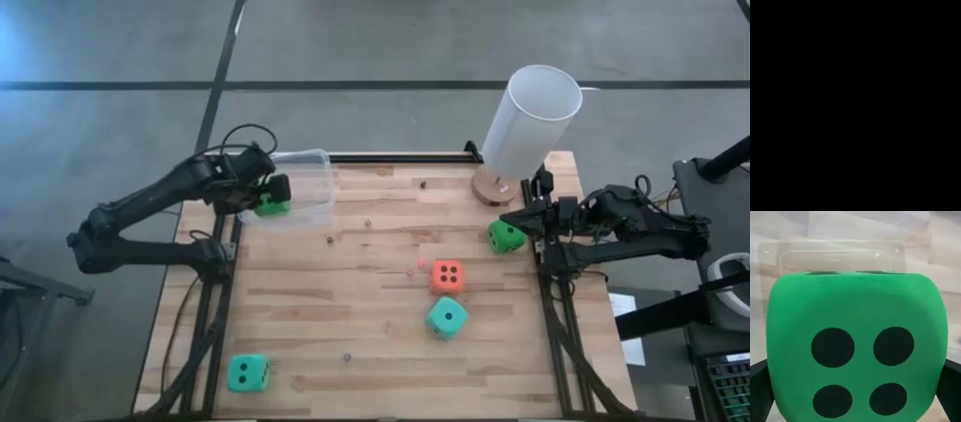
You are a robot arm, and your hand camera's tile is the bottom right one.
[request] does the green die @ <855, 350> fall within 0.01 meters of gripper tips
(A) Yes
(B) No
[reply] B
